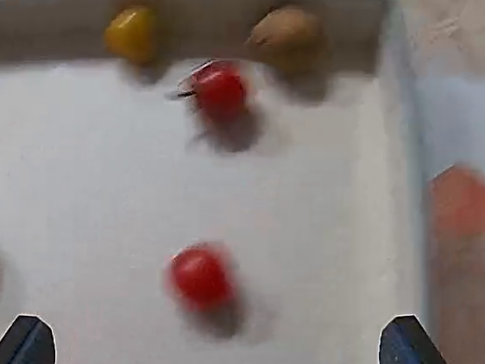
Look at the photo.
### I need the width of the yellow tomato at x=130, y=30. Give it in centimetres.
2.2

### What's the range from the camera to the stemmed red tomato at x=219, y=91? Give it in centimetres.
19.2

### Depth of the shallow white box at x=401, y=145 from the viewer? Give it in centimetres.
17.7

